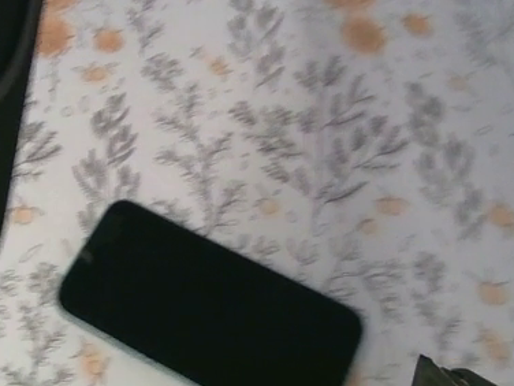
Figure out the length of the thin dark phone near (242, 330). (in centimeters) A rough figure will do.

14 centimeters.

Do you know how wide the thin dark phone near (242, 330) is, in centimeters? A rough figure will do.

7 centimeters.

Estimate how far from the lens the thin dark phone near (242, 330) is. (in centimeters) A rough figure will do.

29 centimeters.

